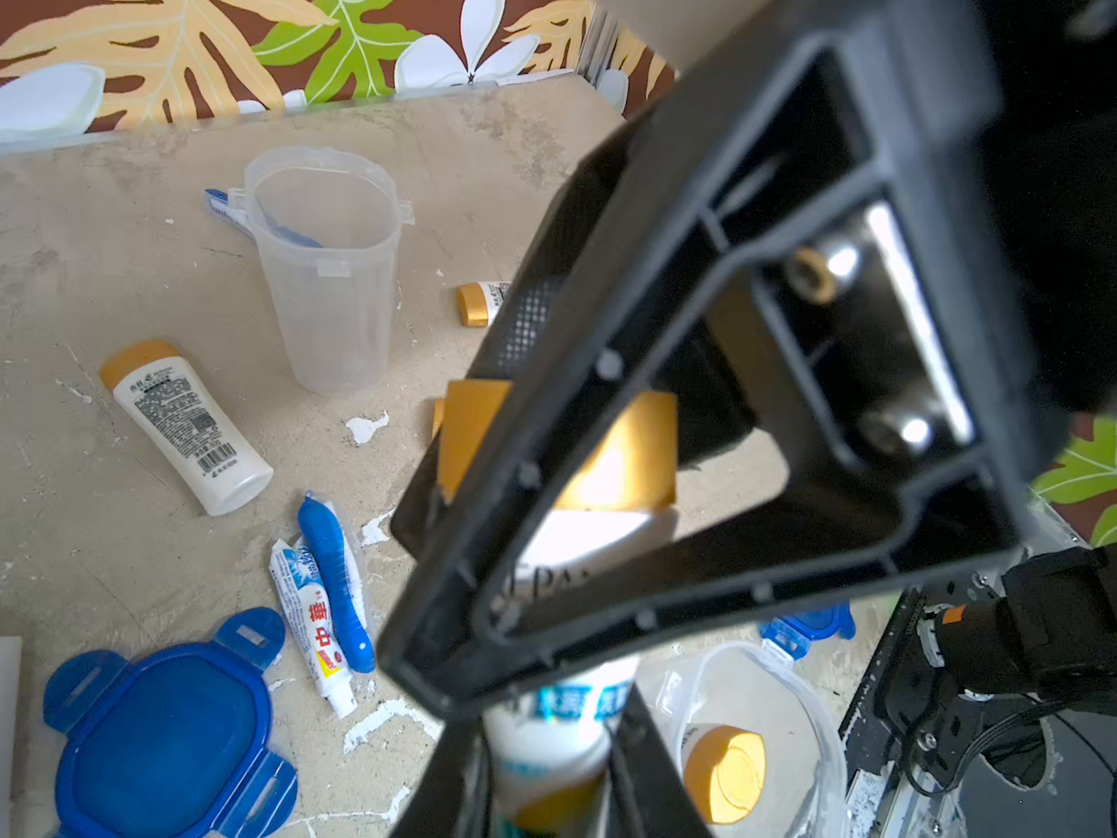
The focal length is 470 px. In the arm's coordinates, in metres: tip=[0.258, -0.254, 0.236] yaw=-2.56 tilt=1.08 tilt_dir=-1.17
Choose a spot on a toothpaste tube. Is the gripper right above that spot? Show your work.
Toothpaste tube: at (295, 574)
Spot straight below the gripper: (546, 680)
Offset right in the image ≈ -0.088 m
Offset up in the image ≈ 0.068 m
Image right, in the arm's axes = (cos(yaw), sin(yaw)) = (cos(-2.56), sin(-2.56)) = (-0.836, -0.549)
Image up, in the arm's axes = (-sin(yaw), cos(yaw)) = (0.549, -0.836)
Move = offset right × image right + offset up × image up = -0.088 × (-0.836, -0.549) + 0.068 × (0.549, -0.836) = (0.111, -0.009) m
Target = tip + move = (0.258, -0.254) + (0.111, -0.009) = (0.369, -0.263) m
Distance to move = √(0.111² + (-0.009)²) = 0.111 m
Lined up (within 0.02 m)? 0.111 ≥ 0.02, so no
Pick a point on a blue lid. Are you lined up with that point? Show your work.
Blue lid: at (169, 769)
Spot straight below the gripper: (546, 680)
Offset right in the image ≈ -0.122 m
Offset up in the image ≈ -0.020 m
Image right, in the arm's axes = (cos(yaw), sin(yaw)) = (cos(-2.56), sin(-2.56)) = (-0.836, -0.549)
Image up, in the arm's axes = (-sin(yaw), cos(yaw)) = (0.549, -0.836)
Move = offset right × image right + offset up × image up = -0.122 × (-0.836, -0.549) + (-0.020) × (0.549, -0.836) = (0.091, 0.084) m
Target = tip + move = (0.258, -0.254) + (0.091, 0.084) = (0.349, -0.170) m
Distance to move = √(0.091² + 0.084²) = 0.124 m
Lined up (within 0.02 m)? 0.124 ≥ 0.02, so no
